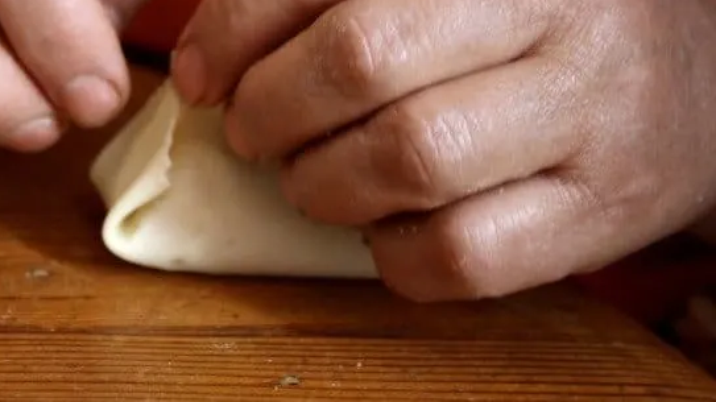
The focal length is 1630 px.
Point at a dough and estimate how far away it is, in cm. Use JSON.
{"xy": [210, 203], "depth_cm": 31.0}
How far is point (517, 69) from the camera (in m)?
0.281
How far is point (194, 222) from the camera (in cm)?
30.5
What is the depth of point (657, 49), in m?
0.292
